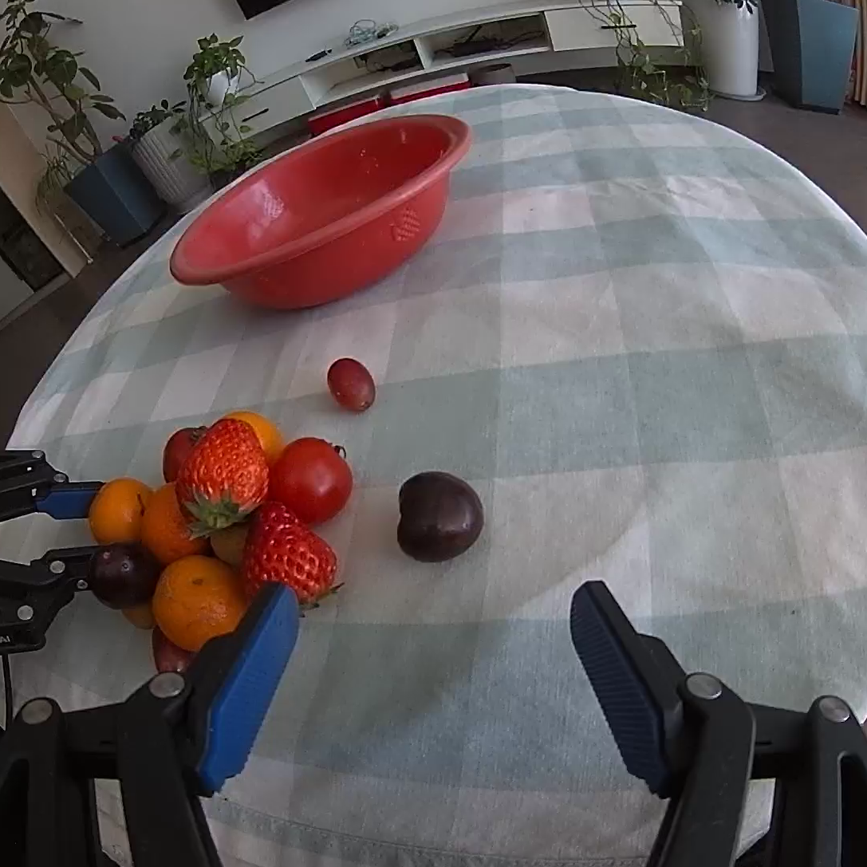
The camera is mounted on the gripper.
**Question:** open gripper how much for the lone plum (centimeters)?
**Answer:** 2.7

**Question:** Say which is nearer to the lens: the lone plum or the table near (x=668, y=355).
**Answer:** lone plum

